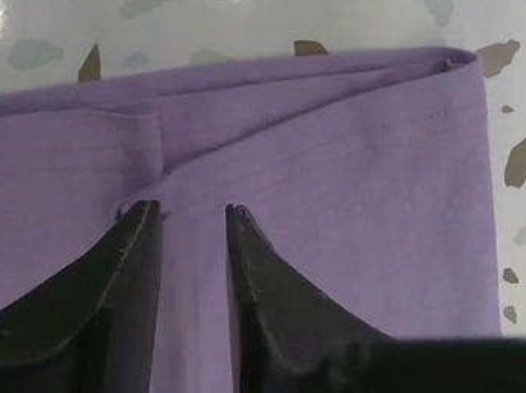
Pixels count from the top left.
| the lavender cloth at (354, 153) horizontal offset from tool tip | 2 inches right |
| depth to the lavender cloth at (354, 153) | 8 inches |
